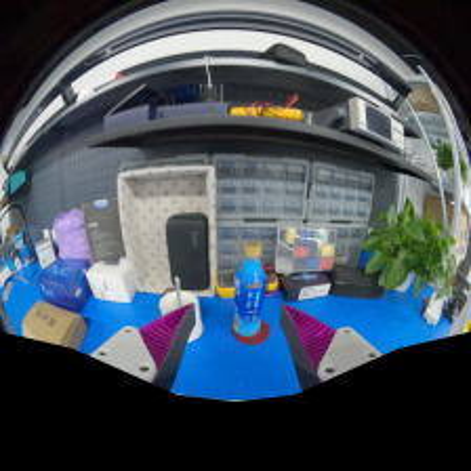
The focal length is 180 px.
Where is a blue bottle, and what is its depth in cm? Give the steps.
Pixel: (251, 278)
Edges: (235, 288), (263, 289)
Apparent size = √((263 - 235)² + (289 - 288)²) = 28 px
Physical size ≈ 5.0 cm
Depth = focal length · physical size / apparent size = 180 · 5.0 / 28 = 32.1 cm
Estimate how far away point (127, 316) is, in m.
0.388
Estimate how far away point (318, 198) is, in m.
0.519
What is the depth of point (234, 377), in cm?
26.5
